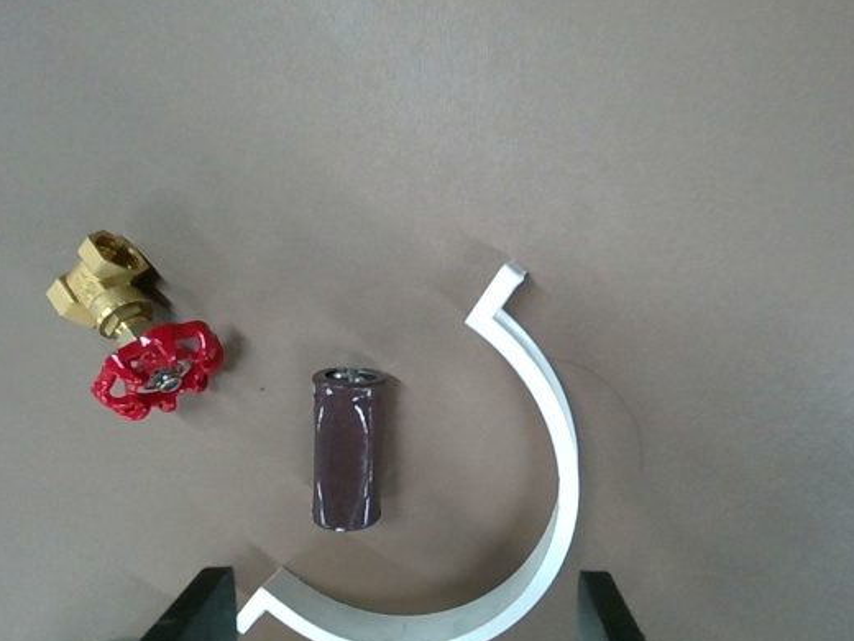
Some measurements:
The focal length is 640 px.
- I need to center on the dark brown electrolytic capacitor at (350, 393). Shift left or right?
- Left
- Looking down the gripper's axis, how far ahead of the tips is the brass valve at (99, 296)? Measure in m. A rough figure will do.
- 0.10 m
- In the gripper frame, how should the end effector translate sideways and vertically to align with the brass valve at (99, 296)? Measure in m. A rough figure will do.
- Left 0.13 m / up 0.08 m
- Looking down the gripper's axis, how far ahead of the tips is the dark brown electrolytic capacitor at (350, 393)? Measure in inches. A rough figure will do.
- 3 in
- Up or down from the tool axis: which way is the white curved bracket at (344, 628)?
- Down
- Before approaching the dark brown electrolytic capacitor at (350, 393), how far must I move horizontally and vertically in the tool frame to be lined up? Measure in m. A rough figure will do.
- Left 0.03 m / up 0.05 m
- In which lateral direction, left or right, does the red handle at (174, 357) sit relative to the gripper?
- Left
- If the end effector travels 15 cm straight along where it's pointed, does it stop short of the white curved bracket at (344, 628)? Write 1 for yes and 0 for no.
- 0
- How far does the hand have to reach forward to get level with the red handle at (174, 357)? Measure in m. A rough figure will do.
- 0.08 m
